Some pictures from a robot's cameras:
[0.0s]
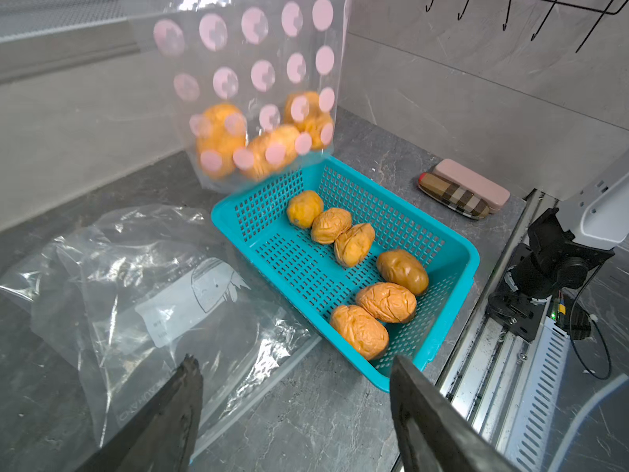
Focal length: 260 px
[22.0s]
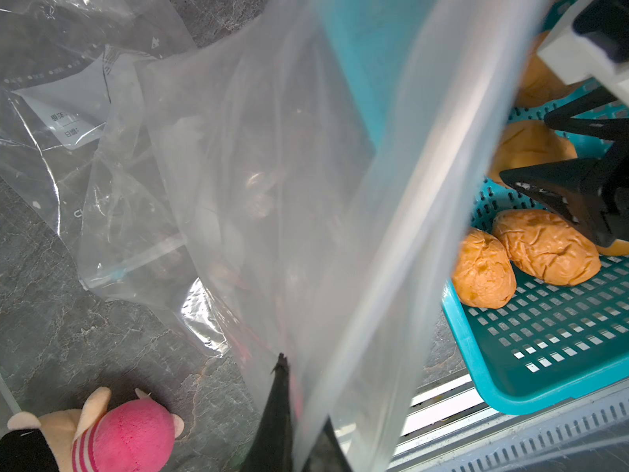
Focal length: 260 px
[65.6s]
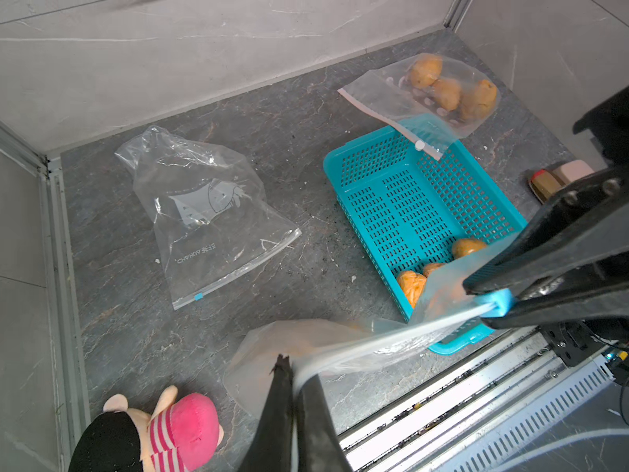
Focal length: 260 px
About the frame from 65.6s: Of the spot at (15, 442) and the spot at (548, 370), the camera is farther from the spot at (548, 370).
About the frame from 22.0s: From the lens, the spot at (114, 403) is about 12.5 inches away.
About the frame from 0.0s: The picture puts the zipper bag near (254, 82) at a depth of 11.3 inches.
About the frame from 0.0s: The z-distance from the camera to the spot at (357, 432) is 13.8 inches.
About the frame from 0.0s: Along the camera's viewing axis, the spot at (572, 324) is 19.0 inches out.
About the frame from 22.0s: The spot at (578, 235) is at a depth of 9.9 inches.
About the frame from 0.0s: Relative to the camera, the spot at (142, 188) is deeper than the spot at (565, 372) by 4.9 inches.
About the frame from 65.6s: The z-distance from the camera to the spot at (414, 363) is 18.6 inches.
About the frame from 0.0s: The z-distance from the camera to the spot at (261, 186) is 18.1 inches.
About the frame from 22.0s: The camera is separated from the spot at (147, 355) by 12.2 inches.
